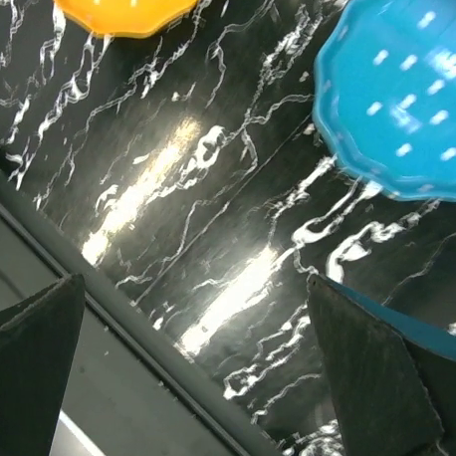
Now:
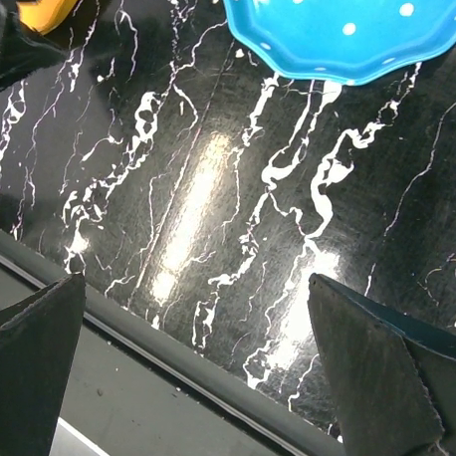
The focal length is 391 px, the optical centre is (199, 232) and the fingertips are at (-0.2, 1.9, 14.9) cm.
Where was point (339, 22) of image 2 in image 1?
[399, 140]
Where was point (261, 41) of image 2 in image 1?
[337, 130]
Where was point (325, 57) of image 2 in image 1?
[380, 161]
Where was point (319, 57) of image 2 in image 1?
[376, 159]
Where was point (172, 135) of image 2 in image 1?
[227, 172]
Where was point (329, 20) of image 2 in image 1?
[392, 135]
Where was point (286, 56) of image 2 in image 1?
[352, 148]
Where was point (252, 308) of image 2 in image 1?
[249, 335]
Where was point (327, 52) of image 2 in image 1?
[382, 158]
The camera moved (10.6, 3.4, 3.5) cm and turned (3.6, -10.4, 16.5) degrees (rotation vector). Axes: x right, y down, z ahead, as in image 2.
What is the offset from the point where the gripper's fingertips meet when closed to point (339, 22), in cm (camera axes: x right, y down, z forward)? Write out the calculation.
Same point in image 1: (399, 140)
Lens distortion: small
Corrected for the turn = (399, 140) rotated by (-3.6, 10.4, -16.5) degrees = (457, 88)
Shift in x = 457 - 339 = 118 px
Pixels from centre = 457 - 199 = 258 px
Depth = (focal length * move right - pixels from centre * move ahead) / shift = (391 * 10.6 - 258 * 3.5) / 118 = (4144.6 - 903) / 118 = 3241.6 / 118 = 27.5 cm
Right of the camera ~ 10.0 cm
Down from the camera ~ -14.9 cm
From the fingertips = (right, down, depth) - fingertips = (10.0, -14.9, 27.5) - (-0.2, 1.9, 14.9) = (10.2, -16.8, 12.6) cm
Between the fingers? no
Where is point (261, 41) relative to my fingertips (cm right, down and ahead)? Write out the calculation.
Same point in image 1: (337, 130)
Lens distortion: small
Corrected for the turn = (337, 130) rotated by (-3.6, 10.4, -16.5) degrees = (384, 101)
Shift in x = 384 - 261 = 123 px
Pixels from centre = 384 - 199 = 185 px
Depth = (focal length * move right - pixels from centre * move ahead) / shift = (391 * 10.6 - 185 * 3.5) / 123 = (4144.6 - 647.5) / 123 = 3497.1 / 123 = 28.4 cm
Right of the camera ~ 4.6 cm
Down from the camera ~ -14.0 cm
From the fingertips = (right, down, depth) - fingertips = (4.6, -14.0, 28.4) - (-0.2, 1.9, 14.9) = (4.8, -15.9, 13.5) cm
Between the fingers? no
